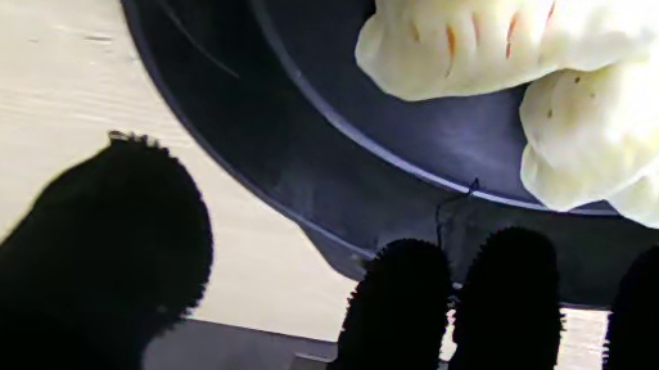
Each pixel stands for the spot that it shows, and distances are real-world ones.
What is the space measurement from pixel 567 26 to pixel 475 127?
0.228 feet

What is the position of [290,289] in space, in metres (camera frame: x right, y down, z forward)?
(-0.019, 0.055, 0.362)

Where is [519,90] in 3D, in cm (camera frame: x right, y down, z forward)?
(5.2, -2.5, 19.2)

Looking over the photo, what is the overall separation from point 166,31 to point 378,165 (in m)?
0.086

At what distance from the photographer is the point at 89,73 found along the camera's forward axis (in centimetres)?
23.2

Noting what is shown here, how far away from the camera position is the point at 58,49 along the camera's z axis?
0.225 meters

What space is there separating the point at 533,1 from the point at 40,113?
186mm

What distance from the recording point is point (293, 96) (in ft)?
0.673

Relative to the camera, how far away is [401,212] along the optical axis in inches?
8.86

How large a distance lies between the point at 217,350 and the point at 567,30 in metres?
0.382

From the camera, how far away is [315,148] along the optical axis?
0.702ft

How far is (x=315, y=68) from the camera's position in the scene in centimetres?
20.0

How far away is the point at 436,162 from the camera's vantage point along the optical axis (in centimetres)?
22.4

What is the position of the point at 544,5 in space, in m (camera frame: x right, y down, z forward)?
(0.042, -0.034, 0.138)

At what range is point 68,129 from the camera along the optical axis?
266mm

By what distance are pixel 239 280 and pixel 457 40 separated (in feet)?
0.807

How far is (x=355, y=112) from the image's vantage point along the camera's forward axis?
0.212m
